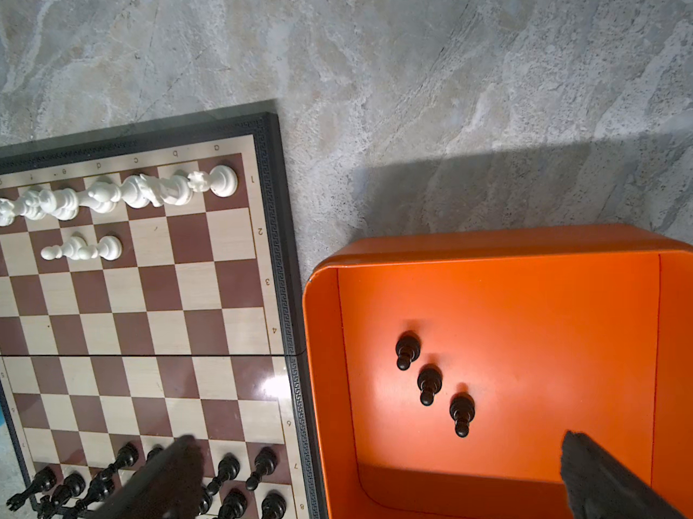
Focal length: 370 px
Operator: Could a small leftward step, from the camera's view, help line the gripper up with the black pawn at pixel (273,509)?
Robot: Yes
Operator: Should a hand pushing the black pawn toward the gripper rest on its left side, camera's view?
Robot: Yes
